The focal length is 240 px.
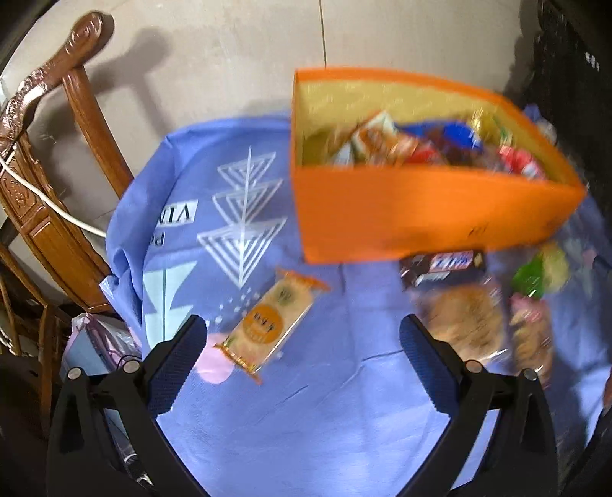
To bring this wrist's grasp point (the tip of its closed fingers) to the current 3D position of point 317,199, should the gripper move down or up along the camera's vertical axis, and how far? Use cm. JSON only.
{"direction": "up", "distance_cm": 6.6}

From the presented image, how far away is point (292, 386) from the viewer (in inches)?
6.63

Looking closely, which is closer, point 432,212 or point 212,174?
point 432,212

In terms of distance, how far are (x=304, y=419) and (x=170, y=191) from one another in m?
0.333

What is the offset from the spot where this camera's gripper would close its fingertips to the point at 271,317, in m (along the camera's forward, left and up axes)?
(0.048, 0.025, -0.017)

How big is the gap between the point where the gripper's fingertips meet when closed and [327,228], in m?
0.065

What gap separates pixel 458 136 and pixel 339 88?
0.539 ft

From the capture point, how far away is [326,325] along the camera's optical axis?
193 millimetres

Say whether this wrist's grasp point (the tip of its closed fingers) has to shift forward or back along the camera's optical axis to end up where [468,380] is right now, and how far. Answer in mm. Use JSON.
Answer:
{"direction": "back", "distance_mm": 76}

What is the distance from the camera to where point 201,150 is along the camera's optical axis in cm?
34.5

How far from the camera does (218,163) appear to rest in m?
0.322

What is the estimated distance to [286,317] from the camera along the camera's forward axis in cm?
17.9

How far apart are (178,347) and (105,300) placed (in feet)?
1.610

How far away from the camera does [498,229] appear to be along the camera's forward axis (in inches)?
6.46

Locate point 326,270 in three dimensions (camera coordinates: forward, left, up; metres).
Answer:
(0.218, -0.022, -0.017)

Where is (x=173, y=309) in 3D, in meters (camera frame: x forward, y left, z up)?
(0.212, 0.134, -0.060)

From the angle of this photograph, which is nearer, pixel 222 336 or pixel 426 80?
pixel 222 336

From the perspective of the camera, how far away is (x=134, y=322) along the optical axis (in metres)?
0.251

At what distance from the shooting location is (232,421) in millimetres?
154

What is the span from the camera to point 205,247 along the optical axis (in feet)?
0.806

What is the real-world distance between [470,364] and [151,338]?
0.278 m

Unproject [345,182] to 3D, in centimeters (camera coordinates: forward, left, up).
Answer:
(12.5, -2.4, 3.9)

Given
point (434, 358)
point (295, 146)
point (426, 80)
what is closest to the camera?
point (434, 358)

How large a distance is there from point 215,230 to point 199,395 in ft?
0.581

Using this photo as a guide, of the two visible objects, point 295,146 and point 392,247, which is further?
point 392,247

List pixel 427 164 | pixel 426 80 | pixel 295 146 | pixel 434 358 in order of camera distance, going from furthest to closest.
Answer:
pixel 426 80 > pixel 427 164 > pixel 295 146 > pixel 434 358

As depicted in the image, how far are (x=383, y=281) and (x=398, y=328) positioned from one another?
0.150 feet
